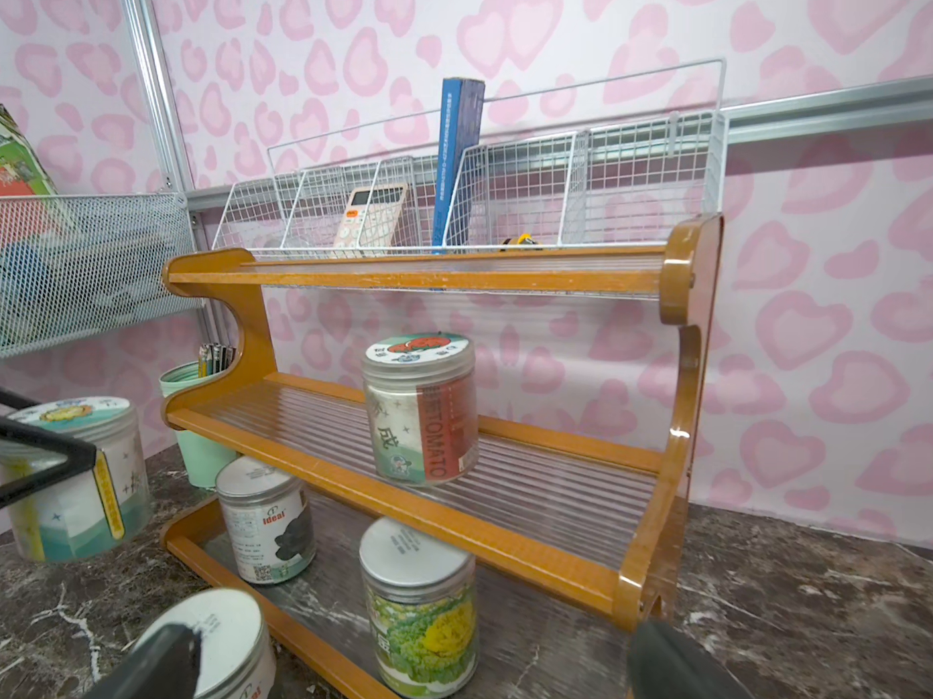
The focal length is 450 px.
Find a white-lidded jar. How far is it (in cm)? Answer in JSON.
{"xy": [264, 519], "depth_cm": 43.0}
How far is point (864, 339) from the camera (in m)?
0.435
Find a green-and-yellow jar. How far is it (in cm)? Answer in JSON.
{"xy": [420, 609], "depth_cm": 30.2}
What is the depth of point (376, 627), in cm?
32.9
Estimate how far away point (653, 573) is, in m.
0.224
